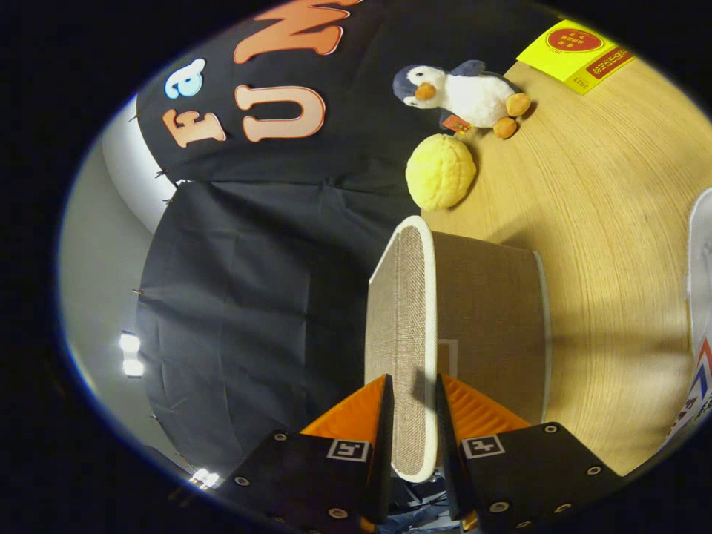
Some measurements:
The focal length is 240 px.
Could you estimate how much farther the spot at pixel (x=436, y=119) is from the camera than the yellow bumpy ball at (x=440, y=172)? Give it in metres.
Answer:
0.223 metres.
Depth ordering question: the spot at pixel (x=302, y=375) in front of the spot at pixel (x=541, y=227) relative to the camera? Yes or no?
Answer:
No.
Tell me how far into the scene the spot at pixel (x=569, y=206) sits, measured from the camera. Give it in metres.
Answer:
0.186 metres.
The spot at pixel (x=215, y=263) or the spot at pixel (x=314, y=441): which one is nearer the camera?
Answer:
The spot at pixel (x=314, y=441).
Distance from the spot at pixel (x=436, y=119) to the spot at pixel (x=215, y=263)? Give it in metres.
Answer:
1.107 metres.
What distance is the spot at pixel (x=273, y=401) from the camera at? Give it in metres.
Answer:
0.845 metres.
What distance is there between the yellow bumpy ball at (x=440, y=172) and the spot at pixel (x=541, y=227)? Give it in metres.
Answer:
0.214 metres.
